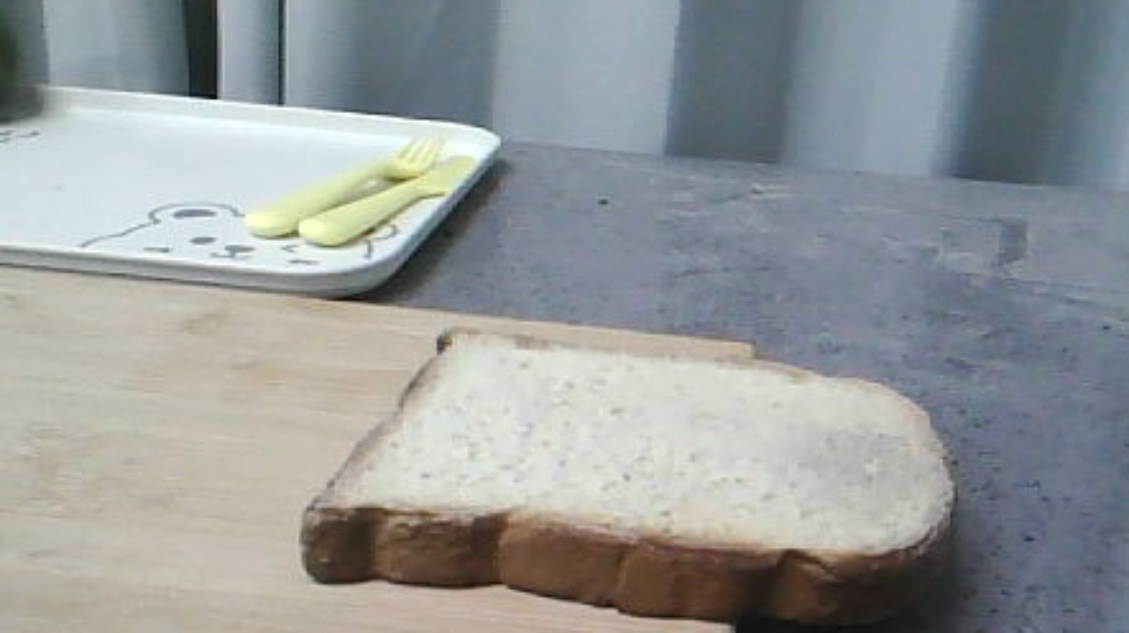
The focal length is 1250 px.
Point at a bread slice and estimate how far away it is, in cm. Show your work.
Position in the image: (642, 483)
Edges: (353, 452), (948, 512)
Size in the image = √((948 - 353)² + (512 - 452)²) = 598 px
Physical size ≈ 13.4 cm
Distance from the camera = focal length × physical size / size in the image = 1250 × 13.4 / 598 = 28.0 cm
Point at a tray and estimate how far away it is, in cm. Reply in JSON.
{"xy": [116, 182], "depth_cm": 58.0}
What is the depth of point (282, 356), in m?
0.375
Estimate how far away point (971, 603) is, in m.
0.306
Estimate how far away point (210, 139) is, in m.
0.667
